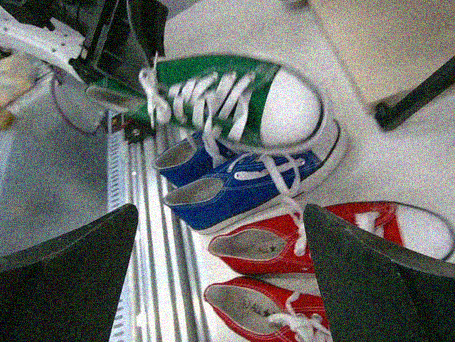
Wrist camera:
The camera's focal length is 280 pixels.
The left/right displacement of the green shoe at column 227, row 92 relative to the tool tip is 0.5 cm right.
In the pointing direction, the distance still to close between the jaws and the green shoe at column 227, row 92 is 13.2 cm.
